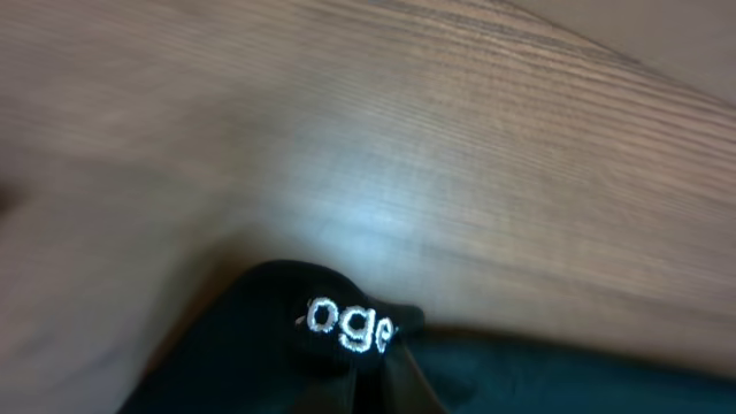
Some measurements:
From where this photo was taken, how far away is the point at [219, 353]? Roughly is fine. Say it as you would aloud.

Eight inches

Along the viewing direction, how far away is the point at [47, 328]? Roughly is fine. Say it as you would aloud.

Seven inches

If you stretched a string from the point at [679, 155] straight to the point at [47, 328], how long would it be? Roughly is fine. Say it as you would aloud.

Sixteen inches

